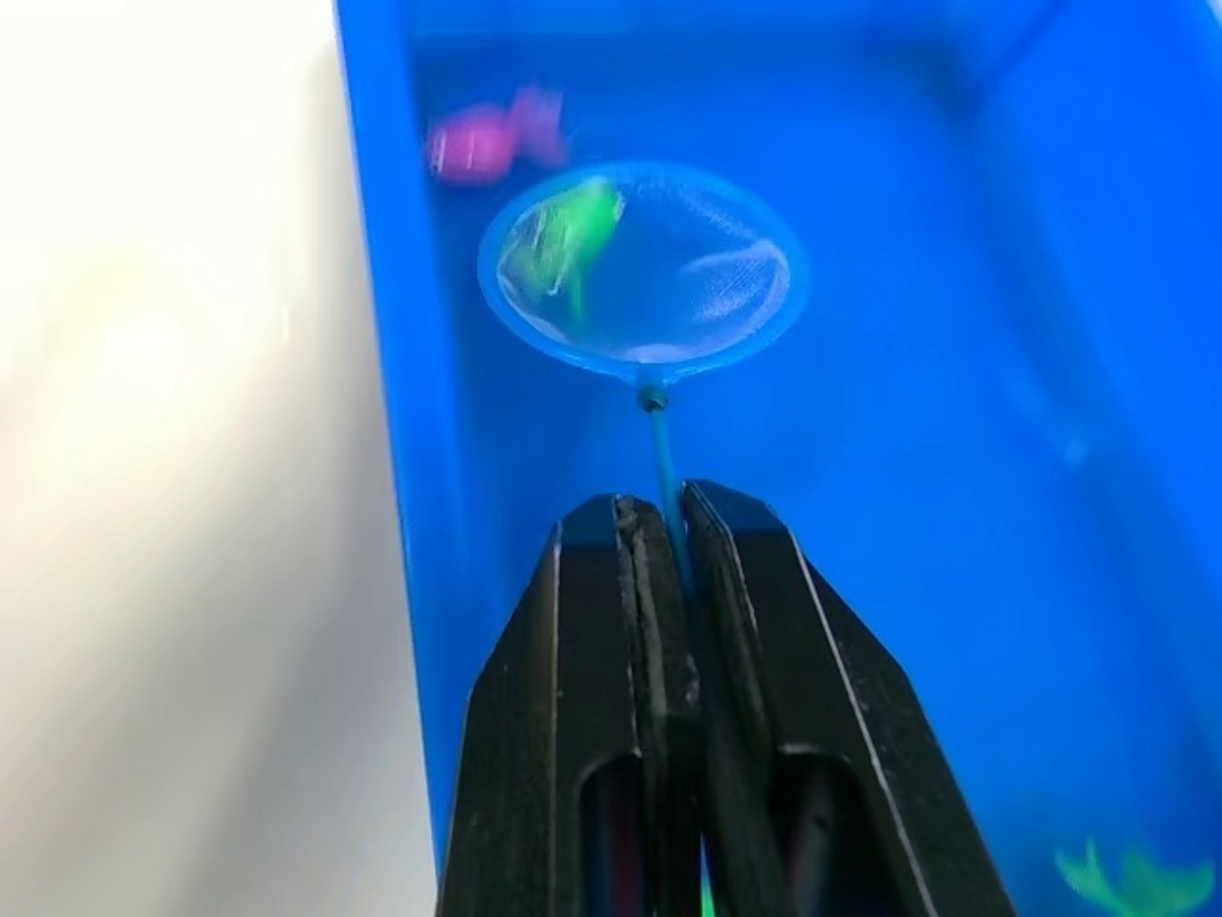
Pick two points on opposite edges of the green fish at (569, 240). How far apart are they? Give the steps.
Real size ~ 1.6 cm
Edge pixels: (532, 226), (600, 252)
Size in pixels = sqrt((600 - 532)**2 + (252 - 226)**2) = 73 px
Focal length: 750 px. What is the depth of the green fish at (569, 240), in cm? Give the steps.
Distance from the camera = focal length * real size / size in pixels = 750 * 1.6 / 73 = 16.4 cm
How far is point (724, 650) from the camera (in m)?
0.066
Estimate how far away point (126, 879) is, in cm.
15.6
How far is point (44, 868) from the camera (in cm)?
15.3
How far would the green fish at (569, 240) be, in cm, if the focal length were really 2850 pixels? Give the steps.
Distance from the camera = focal length * real size / size in pixels = 2850 * 1.6 / 73 = 62.5 cm
